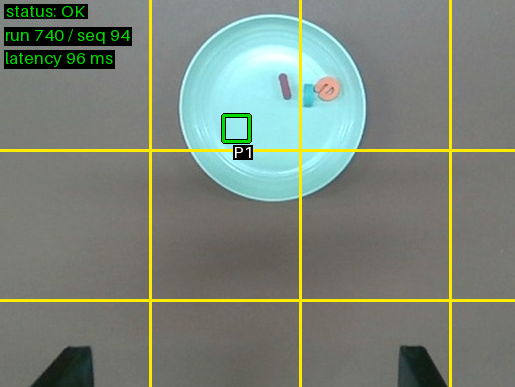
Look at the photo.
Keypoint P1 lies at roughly 22.4 inches from the camera.
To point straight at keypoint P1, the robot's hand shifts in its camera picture up.
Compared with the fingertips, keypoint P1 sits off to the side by 1.5 inches left.
